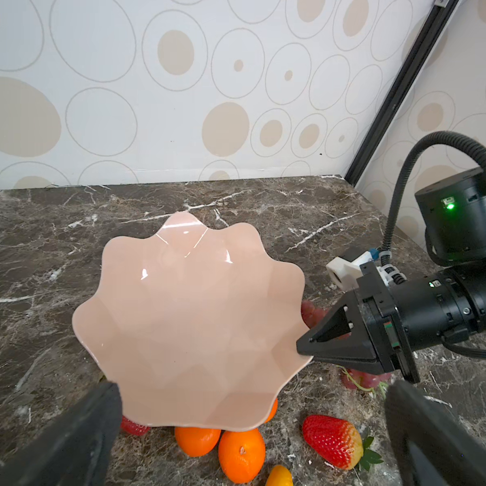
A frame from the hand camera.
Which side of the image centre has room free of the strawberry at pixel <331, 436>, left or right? left
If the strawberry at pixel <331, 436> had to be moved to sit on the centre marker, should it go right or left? left
